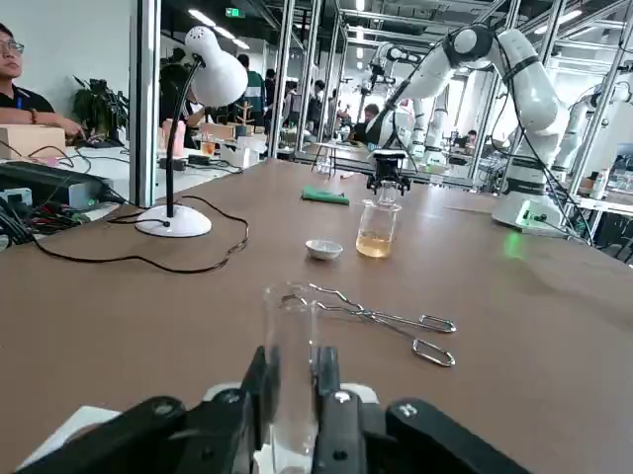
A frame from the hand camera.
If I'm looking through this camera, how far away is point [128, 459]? 0.092 metres
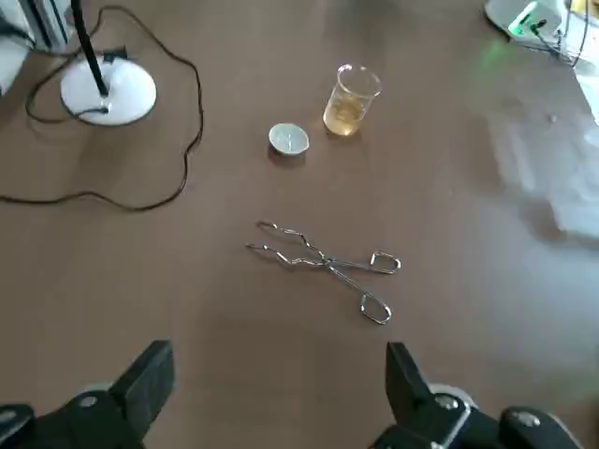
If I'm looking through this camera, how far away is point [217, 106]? 0.628 metres
